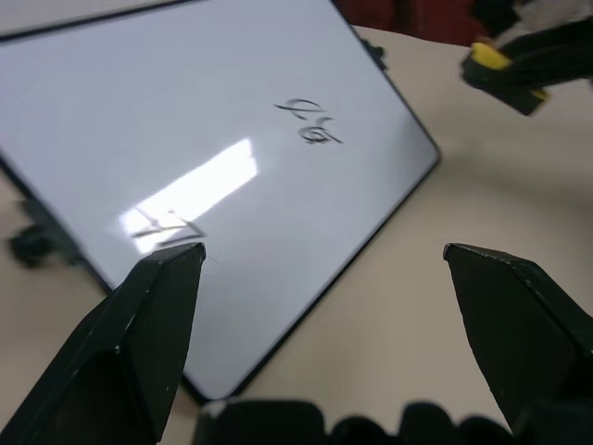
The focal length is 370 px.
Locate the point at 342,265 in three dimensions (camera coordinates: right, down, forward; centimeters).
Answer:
(2.9, 2.6, 23.0)

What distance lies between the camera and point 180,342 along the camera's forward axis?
0.08 m

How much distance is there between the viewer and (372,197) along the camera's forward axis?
263 millimetres

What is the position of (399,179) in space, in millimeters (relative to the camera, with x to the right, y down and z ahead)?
(81, -35, 287)

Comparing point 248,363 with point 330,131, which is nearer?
point 248,363

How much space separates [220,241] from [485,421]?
0.15 meters

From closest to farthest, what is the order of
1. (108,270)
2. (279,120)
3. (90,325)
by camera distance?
(90,325), (108,270), (279,120)

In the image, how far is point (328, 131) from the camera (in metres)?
0.26

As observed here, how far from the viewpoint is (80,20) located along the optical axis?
188 mm

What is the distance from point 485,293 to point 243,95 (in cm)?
19.1

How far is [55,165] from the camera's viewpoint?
16.1cm

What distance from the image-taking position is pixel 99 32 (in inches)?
7.57

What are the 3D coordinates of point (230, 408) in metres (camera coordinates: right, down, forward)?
(-0.010, 0.027, 0.053)

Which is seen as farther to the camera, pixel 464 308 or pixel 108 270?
pixel 108 270

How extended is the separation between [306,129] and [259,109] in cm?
3.5

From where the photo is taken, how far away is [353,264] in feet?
0.80

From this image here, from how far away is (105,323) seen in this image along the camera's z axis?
6.1 cm

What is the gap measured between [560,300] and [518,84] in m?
0.23

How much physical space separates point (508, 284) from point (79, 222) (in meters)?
0.17

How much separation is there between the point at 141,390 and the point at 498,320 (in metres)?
0.07

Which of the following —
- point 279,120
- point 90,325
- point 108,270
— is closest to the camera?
point 90,325

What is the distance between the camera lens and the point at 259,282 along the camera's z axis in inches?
7.72

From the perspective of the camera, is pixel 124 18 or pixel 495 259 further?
pixel 124 18
